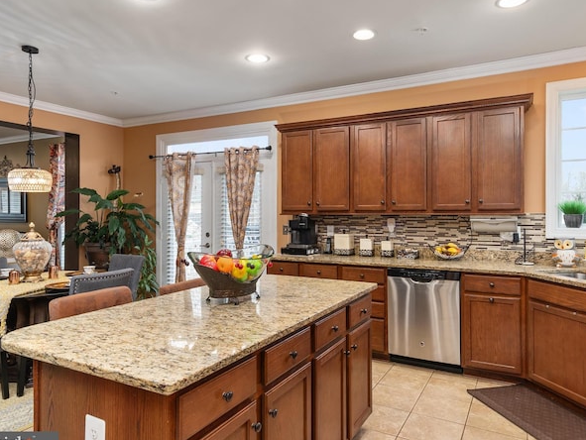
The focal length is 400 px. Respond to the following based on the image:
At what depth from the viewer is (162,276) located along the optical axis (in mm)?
5661

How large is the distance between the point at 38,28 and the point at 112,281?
1960 mm

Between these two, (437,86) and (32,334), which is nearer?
(32,334)

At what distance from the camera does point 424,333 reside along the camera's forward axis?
3450mm

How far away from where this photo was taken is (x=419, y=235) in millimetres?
4022

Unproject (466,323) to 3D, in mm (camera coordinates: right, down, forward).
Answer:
(1437, 857, 3287)

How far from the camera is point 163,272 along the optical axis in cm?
565

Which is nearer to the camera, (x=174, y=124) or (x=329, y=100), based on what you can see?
(x=329, y=100)

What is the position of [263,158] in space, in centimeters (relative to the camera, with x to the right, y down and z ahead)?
(-36, -75, 485)

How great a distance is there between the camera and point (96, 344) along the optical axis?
136cm

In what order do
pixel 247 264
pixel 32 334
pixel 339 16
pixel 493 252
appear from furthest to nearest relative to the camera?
1. pixel 493 252
2. pixel 339 16
3. pixel 247 264
4. pixel 32 334

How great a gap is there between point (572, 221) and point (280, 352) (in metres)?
3.00

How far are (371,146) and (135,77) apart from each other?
248 centimetres

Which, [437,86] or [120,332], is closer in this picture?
[120,332]

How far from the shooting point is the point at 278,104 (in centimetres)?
476

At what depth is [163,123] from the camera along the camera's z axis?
5655 mm

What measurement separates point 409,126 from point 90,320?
123 inches

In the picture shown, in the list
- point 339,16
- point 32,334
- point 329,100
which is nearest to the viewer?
point 32,334

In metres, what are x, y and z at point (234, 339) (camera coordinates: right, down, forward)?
(-0.20, 0.42, 1.41)

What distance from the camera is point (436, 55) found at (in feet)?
11.4

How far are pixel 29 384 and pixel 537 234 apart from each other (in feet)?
14.6

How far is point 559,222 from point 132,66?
4.12 metres

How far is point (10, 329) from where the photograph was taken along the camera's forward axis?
10.3ft
